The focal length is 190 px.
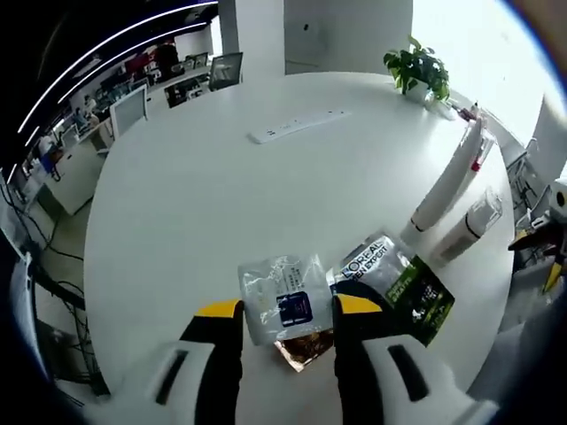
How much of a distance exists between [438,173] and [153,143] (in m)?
0.729

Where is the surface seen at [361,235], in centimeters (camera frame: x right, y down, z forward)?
(9.2, 2.8, 22.0)

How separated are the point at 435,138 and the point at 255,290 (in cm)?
61.2

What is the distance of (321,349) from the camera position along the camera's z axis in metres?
0.143

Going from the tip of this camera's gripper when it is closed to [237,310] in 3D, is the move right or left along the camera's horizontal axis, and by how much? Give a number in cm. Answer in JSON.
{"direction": "left", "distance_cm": 2.5}

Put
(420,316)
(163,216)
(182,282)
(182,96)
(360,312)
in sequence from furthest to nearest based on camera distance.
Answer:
(182,96)
(163,216)
(182,282)
(420,316)
(360,312)

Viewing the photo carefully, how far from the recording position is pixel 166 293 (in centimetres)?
17.7

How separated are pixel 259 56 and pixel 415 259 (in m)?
2.864

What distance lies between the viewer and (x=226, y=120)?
0.439m

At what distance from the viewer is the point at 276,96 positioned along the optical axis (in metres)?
0.544

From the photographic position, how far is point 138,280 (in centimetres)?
18.4

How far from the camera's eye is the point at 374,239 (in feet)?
0.697

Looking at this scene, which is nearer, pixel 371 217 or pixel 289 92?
pixel 371 217

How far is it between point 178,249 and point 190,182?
12.9cm

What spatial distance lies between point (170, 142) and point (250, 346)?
49.0 cm

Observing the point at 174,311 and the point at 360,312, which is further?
the point at 174,311

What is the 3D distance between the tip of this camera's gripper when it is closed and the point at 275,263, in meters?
0.017

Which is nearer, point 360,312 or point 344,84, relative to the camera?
point 360,312

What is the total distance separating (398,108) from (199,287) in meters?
0.777

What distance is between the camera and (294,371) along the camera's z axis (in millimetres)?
130

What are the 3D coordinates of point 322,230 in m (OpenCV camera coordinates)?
(0.044, 0.022, 0.226)

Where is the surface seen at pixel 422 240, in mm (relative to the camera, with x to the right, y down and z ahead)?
(187, 38, 208)

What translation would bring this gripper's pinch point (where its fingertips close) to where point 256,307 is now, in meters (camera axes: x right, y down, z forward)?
(-0.017, 0.010, -0.017)

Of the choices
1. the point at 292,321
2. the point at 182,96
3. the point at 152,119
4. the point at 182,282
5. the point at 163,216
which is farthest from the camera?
the point at 182,96

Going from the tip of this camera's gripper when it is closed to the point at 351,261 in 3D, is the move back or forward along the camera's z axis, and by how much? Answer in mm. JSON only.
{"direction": "forward", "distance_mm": 73}

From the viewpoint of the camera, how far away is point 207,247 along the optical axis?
0.216 meters

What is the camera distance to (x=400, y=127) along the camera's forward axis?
41.3 cm
